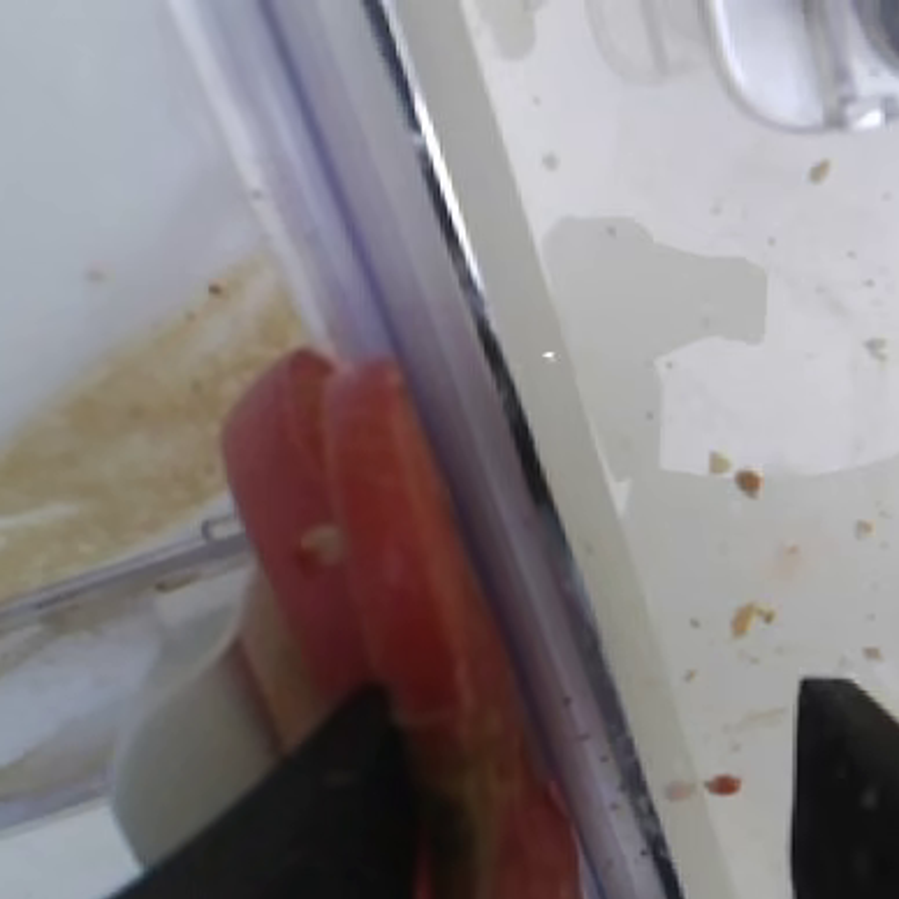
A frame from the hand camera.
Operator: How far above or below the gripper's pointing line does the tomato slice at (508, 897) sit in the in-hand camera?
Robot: 1.6 cm down
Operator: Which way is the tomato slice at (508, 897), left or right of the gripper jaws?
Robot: left
